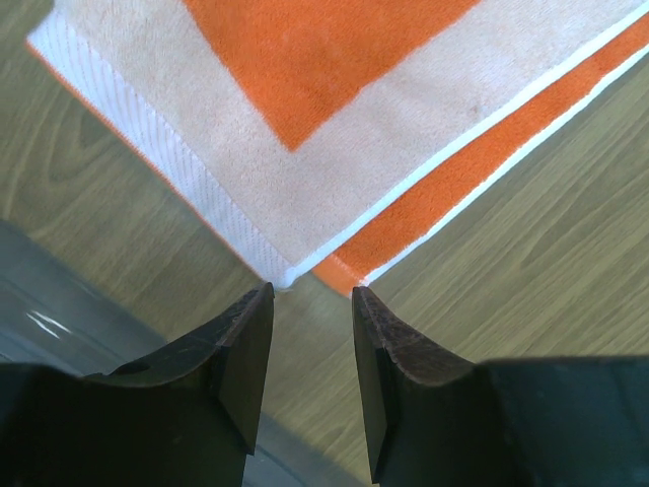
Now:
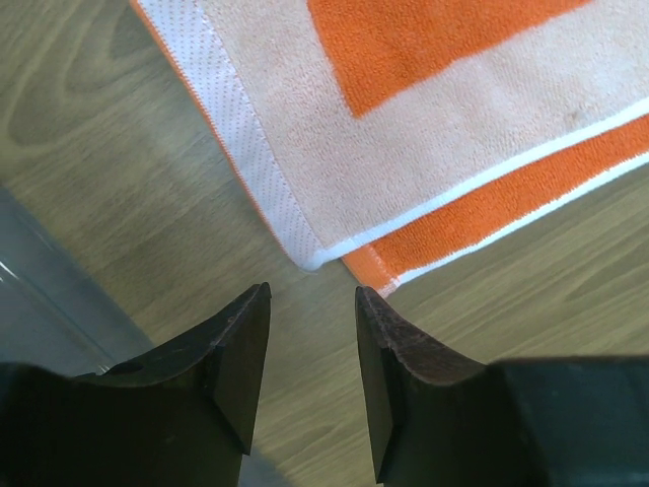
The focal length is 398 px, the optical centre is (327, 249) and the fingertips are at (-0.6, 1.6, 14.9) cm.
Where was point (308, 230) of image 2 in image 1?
[276, 254]
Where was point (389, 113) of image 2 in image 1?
[318, 141]
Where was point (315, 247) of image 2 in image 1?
[285, 267]
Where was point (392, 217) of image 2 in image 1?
[345, 227]
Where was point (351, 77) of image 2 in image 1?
[279, 120]
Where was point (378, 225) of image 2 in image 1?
[335, 236]
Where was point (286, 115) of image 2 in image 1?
[233, 162]
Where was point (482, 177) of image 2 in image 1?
[413, 176]
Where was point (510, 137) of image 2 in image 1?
[426, 138]
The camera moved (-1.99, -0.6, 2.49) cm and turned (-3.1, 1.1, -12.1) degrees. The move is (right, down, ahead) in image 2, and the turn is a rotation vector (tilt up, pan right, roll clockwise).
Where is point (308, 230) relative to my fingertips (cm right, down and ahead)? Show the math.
Same point in image 1: (276, 254)
Lens distortion: small
With the camera's turn undone = (276, 254) rotated by (3.1, -1.1, 12.1) degrees = (271, 221)
Disparity in x = 271 - 308 = -37 px
Pixels from centre = 271 - 327 = -56 px
Depth = (focal length · move right - pixels from centre · move ahead) / disparity = (398 · (-1.99) - (-56) · 2.49) / (-37) = (-792.02 - (-139.44)) / (-37) = -652.58 / (-37) = 17.6 cm
Right of the camera = (x - centre x) · depth / focal length = (308 - 327) · 17.6 / 398 = -0.8 cm
Down from the camera = (y - centre y) · depth / focal length = (230 - 249) · 17.6 / 398 = -0.8 cm
Offset = (right, down, depth) - fingertips = (-0.8, -0.8, 17.6) - (-0.6, 1.6, 14.9) = (-0.2, -2.4, 2.7) cm
Between the fingers? no
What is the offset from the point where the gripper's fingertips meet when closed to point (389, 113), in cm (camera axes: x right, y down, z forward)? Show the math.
Same point in image 1: (318, 141)
Lens distortion: small
With the camera's turn undone = (318, 141) rotated by (3.1, -1.1, 12.1) degrees = (336, 117)
Disparity in x = 336 - 389 = -53 px
Pixels from centre = 336 - 327 = 9 px
Depth = (focal length · move right - pixels from centre · move ahead) / disparity = (398 · (-1.99) - 9 · 2.49) / (-53) = (-792.02 - 22.41) / (-53) = -814.43 / (-53) = 15.4 cm
Right of the camera = (x - centre x) · depth / focal length = (389 - 327) · 15.4 / 398 = 2.4 cm
Down from the camera = (y - centre y) · depth / focal length = (113 - 249) · 15.4 / 398 = -5.3 cm
Offset = (right, down, depth) - fingertips = (2.4, -5.3, 15.4) - (-0.6, 1.6, 14.9) = (3.0, -6.9, 0.5) cm
Between the fingers? no
